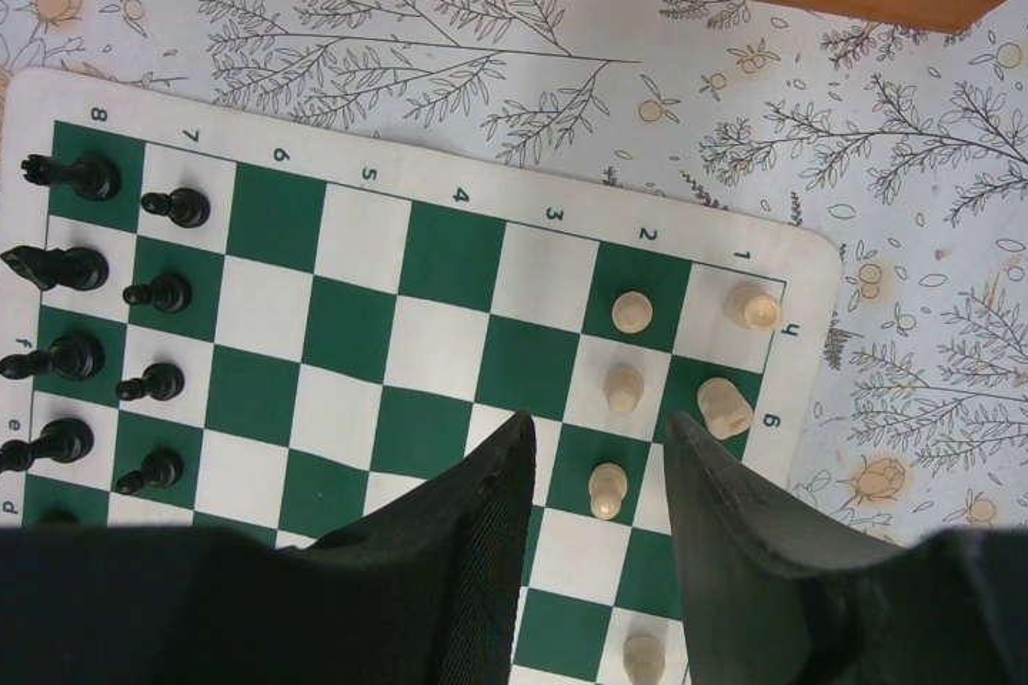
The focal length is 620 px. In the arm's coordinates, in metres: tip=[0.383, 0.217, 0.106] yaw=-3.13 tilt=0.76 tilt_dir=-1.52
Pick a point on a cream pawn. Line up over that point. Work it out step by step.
Cream pawn: at (607, 490)
Going straight down, the gripper lands at: (613, 368)
Offset right in the image ≈ -0.003 m
Offset up in the image ≈ -0.045 m
Image right, in the arm's axes = (cos(yaw), sin(yaw)) = (cos(-3.13), sin(-3.13)) = (-1.000, -0.012)
Image up, in the arm's axes = (-sin(yaw), cos(yaw)) = (0.012, -1.000)
Move = offset right × image right + offset up × image up = -0.003 × (-1.000, -0.012) + (-0.045) × (0.012, -1.000) = (0.002, 0.045) m
Goal = tip + move = (0.383, 0.217) + (0.002, 0.045) = (0.385, 0.262) m
Length of the move = √(0.002² + 0.045²) = 0.045 m
Already lined up (within 0.02 m)? 0.045 ≥ 0.02, so no
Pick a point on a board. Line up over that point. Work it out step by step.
Board: at (357, 327)
Going straight down, the gripper lands at: (613, 368)
Offset right in the image ≈ -0.103 m
Offset up in the image ≈ 0.017 m
Image right, in the arm's axes = (cos(yaw), sin(yaw)) = (cos(-3.13), sin(-3.13)) = (-1.000, -0.012)
Image up, in the arm's axes = (-sin(yaw), cos(yaw)) = (0.012, -1.000)
Move = offset right × image right + offset up × image up = -0.103 × (-1.000, -0.012) + 0.017 × (0.012, -1.000) = (0.103, -0.016) m
Goal = tip + move = (0.383, 0.217) + (0.103, -0.016) = (0.486, 0.201) m
Length of the move = √(0.103² + (-0.016)²) = 0.104 m
Already lined up (within 0.02 m)? 0.104 ≥ 0.02, so no
